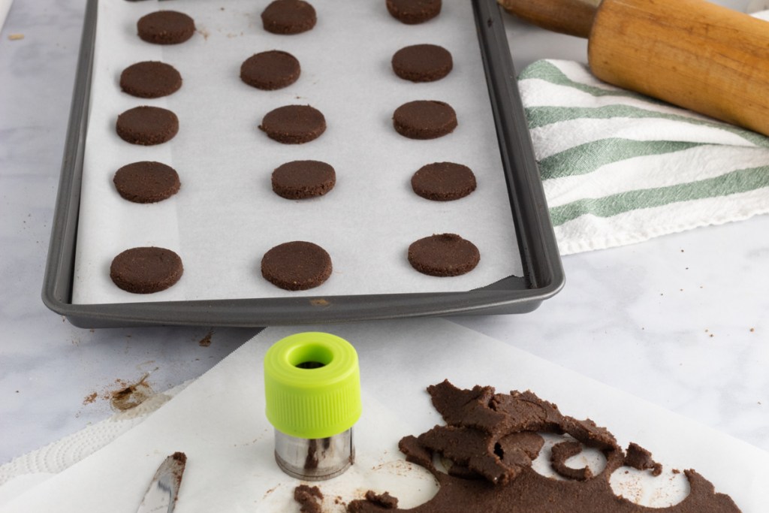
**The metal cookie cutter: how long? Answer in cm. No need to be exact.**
Roughly 7 cm

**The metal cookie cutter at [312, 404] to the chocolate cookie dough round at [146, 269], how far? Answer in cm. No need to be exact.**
Roughly 17 cm

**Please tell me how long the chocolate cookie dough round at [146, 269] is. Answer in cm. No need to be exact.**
Roughly 4 cm

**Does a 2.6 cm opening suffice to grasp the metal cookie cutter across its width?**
No

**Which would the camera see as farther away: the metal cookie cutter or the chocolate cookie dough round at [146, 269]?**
The chocolate cookie dough round

